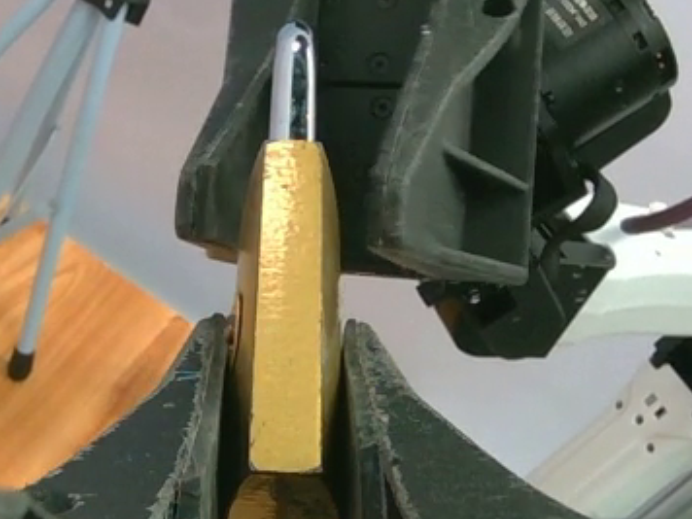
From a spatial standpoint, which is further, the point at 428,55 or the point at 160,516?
the point at 428,55

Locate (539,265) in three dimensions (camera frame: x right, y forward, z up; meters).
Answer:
(0.077, 0.342, -0.002)

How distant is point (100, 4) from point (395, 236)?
48.9 cm

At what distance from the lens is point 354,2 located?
0.23 meters

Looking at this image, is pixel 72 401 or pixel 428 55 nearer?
pixel 428 55

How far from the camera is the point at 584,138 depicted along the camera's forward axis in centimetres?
30.9

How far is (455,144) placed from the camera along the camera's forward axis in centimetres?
17.5

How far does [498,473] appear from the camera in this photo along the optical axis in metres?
0.09

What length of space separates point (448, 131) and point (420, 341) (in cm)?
76.1

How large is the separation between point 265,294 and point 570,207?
28.4cm

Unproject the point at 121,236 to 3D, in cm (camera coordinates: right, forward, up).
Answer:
(-24.6, 90.7, 2.6)

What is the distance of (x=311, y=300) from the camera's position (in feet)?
0.35

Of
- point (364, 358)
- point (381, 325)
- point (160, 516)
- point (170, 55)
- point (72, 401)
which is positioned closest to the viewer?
point (160, 516)

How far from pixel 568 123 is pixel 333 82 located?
11.2cm

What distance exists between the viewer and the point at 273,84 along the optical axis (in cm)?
16.5

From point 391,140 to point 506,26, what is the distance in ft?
0.17

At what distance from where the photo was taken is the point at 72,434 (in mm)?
665

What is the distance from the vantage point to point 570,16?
0.950ft

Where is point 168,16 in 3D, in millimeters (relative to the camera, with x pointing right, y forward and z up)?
(-176, 814, 240)

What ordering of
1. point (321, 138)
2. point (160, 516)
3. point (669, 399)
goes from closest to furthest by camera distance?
point (160, 516)
point (321, 138)
point (669, 399)

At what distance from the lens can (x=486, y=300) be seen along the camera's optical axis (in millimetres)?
341

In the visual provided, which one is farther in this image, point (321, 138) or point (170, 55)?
point (170, 55)

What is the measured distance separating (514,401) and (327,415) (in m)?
0.86
